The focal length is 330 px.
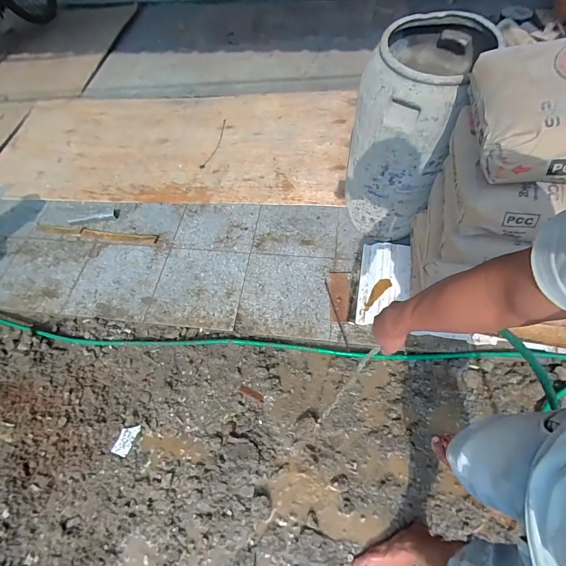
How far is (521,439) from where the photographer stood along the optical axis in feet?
1.694

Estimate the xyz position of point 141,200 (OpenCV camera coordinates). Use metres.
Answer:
(-0.747, -0.437, 1.758)

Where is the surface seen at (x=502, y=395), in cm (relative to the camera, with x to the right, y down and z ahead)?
(79.4, 40.6, 120.4)

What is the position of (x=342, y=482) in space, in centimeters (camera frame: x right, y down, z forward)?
(20.2, 67.2, 112.1)

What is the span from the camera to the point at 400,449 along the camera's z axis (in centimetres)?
114.9

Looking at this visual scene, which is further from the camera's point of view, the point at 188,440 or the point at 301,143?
the point at 301,143

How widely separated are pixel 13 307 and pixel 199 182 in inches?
41.10

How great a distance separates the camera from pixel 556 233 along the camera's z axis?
0.984ft

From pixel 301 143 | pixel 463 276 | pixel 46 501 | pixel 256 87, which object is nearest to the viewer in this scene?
pixel 463 276

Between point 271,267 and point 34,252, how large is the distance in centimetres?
117.5

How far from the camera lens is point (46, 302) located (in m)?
1.486

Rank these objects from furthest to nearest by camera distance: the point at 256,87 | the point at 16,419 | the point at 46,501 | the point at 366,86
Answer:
the point at 256,87
the point at 16,419
the point at 46,501
the point at 366,86

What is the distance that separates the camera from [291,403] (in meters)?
1.253

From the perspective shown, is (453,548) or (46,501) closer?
(453,548)

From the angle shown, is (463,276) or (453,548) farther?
(453,548)

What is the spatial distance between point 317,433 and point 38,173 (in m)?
2.053

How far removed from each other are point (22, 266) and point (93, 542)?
1.223 metres

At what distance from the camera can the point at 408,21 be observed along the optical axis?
40.65 inches

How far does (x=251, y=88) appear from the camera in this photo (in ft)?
7.424

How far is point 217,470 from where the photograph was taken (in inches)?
45.91

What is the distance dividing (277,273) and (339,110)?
3.868 feet

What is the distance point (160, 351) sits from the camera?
136.1 centimetres

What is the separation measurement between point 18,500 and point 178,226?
1227 millimetres
